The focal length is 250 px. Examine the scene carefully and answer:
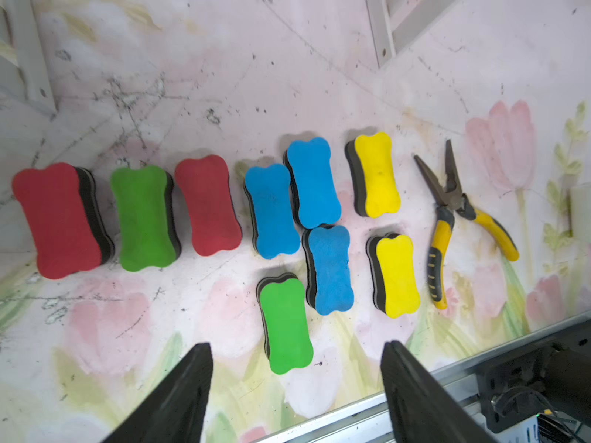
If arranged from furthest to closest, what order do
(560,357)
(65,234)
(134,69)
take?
(560,357) > (134,69) > (65,234)

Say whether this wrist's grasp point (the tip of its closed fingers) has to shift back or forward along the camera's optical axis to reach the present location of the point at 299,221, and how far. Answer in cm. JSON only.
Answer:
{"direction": "forward", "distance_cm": 11.5}

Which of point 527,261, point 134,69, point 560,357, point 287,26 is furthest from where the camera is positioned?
point 527,261

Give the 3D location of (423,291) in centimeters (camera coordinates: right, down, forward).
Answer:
(13.5, 6.9, 26.3)

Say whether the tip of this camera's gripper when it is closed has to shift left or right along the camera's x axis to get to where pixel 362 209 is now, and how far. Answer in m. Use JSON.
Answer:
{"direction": "right", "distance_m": 0.061}

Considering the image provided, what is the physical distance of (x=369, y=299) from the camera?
24.8 centimetres

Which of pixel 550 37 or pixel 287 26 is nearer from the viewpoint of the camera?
pixel 287 26

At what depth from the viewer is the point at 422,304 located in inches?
10.33

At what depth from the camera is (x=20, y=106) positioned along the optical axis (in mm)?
178

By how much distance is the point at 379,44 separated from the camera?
23.7 cm

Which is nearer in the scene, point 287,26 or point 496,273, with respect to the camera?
point 287,26

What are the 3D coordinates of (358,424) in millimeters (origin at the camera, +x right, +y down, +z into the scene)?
(62, 186, 247)

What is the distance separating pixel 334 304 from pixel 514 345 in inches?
9.60

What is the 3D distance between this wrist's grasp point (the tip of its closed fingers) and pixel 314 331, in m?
0.15

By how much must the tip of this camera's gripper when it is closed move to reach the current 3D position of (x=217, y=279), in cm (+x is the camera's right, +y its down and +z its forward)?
(-6.7, -0.2, 11.6)

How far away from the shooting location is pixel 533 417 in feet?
0.97

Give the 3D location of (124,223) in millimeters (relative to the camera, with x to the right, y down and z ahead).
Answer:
(-121, 1, 177)

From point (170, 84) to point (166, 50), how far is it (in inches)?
1.04

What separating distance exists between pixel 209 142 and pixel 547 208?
39.6 centimetres

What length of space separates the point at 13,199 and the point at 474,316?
430mm

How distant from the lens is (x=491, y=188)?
28.2cm

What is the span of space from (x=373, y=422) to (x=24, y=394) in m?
0.29

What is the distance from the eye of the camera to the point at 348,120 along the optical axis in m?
0.24

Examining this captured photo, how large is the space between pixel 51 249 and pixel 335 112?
24.1 centimetres

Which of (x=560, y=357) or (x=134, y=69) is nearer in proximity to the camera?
(x=134, y=69)

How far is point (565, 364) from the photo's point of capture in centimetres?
25.6

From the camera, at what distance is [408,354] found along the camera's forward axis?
0.09 m
